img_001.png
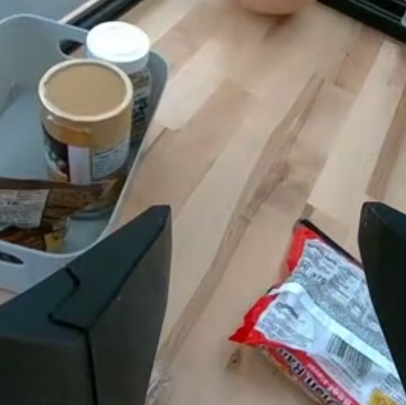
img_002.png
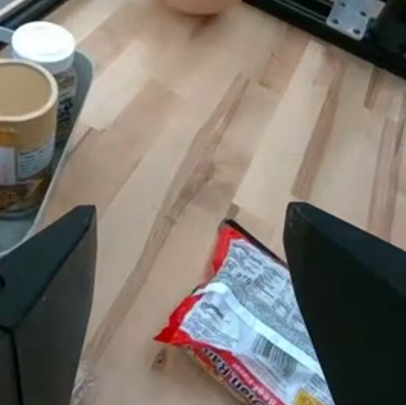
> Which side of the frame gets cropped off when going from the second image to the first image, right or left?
right
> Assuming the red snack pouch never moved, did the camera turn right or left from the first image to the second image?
right
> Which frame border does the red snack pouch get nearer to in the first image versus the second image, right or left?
right
